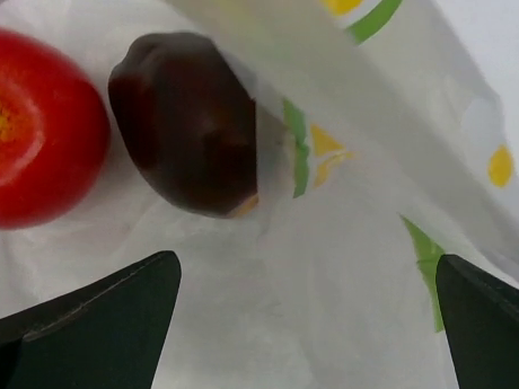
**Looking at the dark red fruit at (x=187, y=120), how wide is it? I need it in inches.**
2 in

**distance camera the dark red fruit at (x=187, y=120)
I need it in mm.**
171 mm

